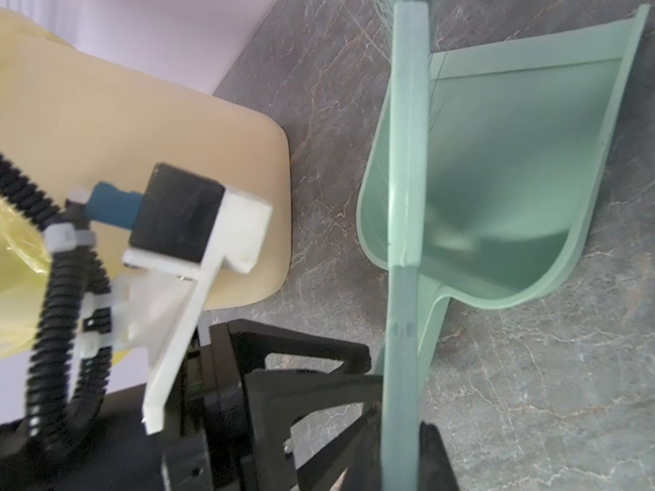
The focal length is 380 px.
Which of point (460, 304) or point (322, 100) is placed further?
point (322, 100)

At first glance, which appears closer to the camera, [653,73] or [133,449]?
[653,73]

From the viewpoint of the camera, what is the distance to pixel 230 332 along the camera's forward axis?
0.214 metres

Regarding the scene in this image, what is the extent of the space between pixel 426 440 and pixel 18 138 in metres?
0.299

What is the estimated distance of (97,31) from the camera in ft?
1.799

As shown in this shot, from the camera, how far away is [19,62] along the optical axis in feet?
0.929

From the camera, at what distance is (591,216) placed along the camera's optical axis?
0.148m

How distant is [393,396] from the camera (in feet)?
0.264

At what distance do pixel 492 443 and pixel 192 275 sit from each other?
0.532 feet

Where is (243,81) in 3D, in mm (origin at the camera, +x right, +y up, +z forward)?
(-101, 197, 510)

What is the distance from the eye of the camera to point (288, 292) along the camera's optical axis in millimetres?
383

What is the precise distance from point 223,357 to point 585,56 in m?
0.209

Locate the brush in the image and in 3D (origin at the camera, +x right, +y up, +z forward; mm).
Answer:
(405, 137), at (20, 25, 93)

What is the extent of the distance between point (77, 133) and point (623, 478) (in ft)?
1.177

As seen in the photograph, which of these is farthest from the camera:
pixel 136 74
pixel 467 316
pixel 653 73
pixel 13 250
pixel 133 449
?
pixel 136 74

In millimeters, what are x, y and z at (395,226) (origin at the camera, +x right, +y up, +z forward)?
(17, 5, 93)

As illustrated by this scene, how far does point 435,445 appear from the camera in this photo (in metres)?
0.076

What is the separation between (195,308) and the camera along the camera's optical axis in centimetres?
15.2
